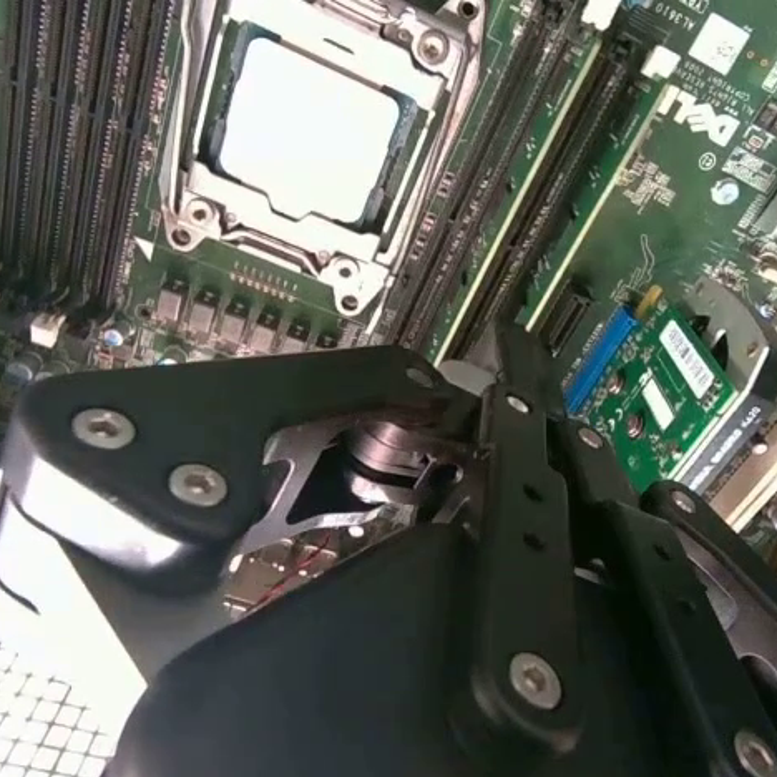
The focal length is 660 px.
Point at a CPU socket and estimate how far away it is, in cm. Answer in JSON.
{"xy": [316, 136], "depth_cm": 18.5}
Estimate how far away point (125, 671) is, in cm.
6.7
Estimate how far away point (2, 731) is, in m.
0.184
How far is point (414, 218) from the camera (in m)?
0.202
